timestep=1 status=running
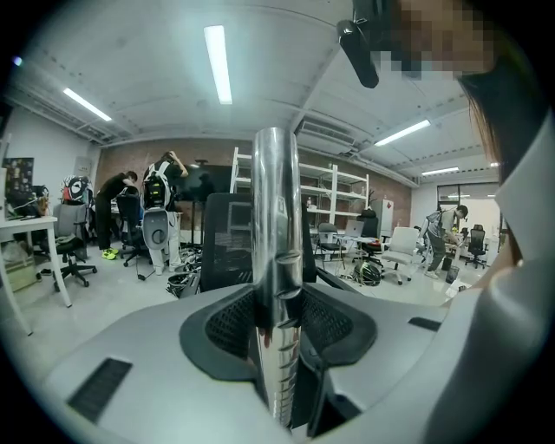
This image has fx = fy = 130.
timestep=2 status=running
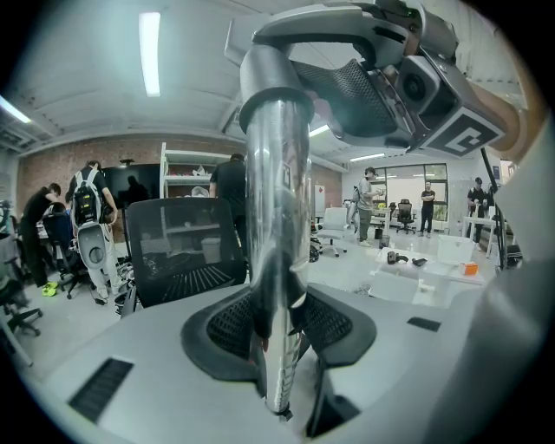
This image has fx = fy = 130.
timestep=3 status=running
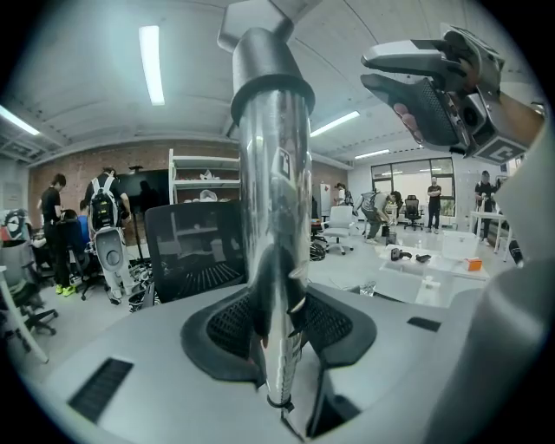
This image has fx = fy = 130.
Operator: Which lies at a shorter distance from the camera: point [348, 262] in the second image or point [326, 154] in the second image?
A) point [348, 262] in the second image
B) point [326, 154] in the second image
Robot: A)
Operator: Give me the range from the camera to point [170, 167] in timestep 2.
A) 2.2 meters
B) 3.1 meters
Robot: A)
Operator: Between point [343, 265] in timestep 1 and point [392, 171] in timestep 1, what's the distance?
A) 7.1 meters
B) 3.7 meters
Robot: B)
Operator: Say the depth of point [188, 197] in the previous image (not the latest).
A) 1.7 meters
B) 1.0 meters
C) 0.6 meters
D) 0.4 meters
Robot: C)
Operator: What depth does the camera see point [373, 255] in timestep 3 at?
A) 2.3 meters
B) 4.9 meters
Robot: A)
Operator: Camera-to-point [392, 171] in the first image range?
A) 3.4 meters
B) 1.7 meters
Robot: A)
